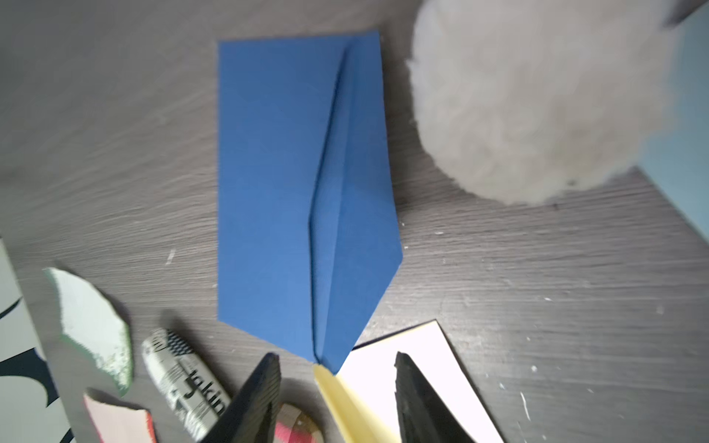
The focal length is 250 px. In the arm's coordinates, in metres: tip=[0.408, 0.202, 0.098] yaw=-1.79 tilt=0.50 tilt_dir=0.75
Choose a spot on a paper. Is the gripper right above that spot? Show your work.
Paper: pixel (311, 245)
Spot straight below the gripper: (387, 291)
Gap right in the picture: about -0.059 m
Gap up in the picture: about 0.019 m
Picture right, in the arm's axes = (cos(yaw), sin(yaw)) = (cos(-1.79), sin(-1.79)) = (-0.217, -0.976)
Picture up, in the arm's axes = (-sin(yaw), cos(yaw)) = (0.976, -0.217)
Move = gap right * picture right + gap up * picture up = -0.059 * (-0.217, -0.976) + 0.019 * (0.976, -0.217) = (0.031, 0.053) m
Goal = tip + move = (0.408, 0.202) + (0.031, 0.053) = (0.439, 0.255) m
Distance to move = sqrt(0.031^2 + 0.053^2) = 0.061 m
Lined up (within 0.02 m)? 0.061 >= 0.02, so no
